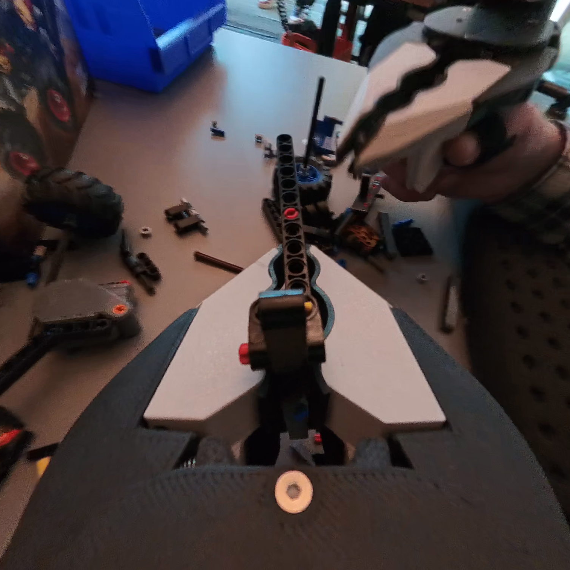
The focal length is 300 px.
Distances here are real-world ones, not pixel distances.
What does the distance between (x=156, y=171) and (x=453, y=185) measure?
0.862 ft

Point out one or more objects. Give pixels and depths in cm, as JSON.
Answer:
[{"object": "long black holed beam", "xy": [291, 217], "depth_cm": 11.4}, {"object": "black tyre", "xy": [71, 202], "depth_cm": 19.3}, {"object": "grey table", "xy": [169, 154], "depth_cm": 30.5}]

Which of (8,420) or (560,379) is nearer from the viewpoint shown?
(8,420)

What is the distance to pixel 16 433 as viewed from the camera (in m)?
0.16

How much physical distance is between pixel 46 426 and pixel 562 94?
0.63 meters

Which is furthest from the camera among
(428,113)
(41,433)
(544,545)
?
(41,433)

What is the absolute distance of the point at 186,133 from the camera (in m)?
0.33

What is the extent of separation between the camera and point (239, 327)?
8.8 centimetres

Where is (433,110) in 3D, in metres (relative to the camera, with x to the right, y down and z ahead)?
(0.071, -0.083, 0.141)

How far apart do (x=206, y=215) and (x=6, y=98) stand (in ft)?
0.46

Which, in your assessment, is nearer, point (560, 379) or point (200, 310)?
point (200, 310)

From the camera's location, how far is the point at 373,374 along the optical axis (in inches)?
2.87

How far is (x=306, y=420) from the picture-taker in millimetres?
96

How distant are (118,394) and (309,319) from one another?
47mm

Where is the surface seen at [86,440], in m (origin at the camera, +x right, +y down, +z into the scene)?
(-0.039, 0.031, 0.062)

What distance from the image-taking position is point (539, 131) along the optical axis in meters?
0.21

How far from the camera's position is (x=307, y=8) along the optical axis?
228.1 centimetres

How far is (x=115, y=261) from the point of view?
0.23 m
